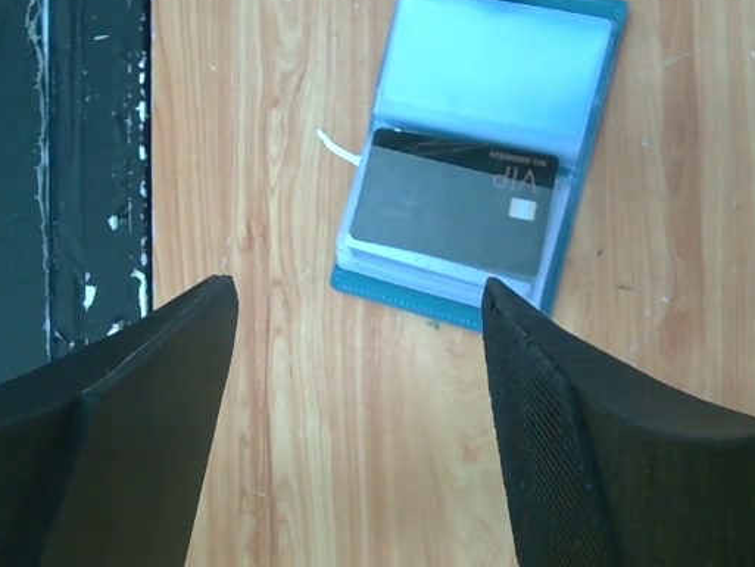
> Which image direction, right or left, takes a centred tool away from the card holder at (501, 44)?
Left
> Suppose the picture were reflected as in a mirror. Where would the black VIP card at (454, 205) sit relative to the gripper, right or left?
Left
